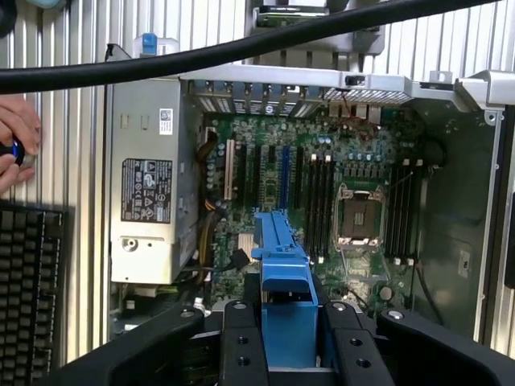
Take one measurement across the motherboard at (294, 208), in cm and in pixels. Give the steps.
Real size: about 30.8 cm
Opposite edges: (210, 207), (416, 210)
Size in pixels = sqrt((416 - 210)^2 + (210 - 207)^2) = 206 px
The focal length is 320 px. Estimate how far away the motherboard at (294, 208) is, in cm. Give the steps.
Depth = focal length * real size / size in pixels = 320 * 30.8 / 206 = 47.8 cm
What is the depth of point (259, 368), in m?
0.07
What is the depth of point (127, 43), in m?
0.46
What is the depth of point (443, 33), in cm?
47.9
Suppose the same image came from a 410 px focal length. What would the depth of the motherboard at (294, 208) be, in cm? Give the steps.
Depth = focal length * real size / size in pixels = 410 * 30.8 / 206 = 61.3 cm
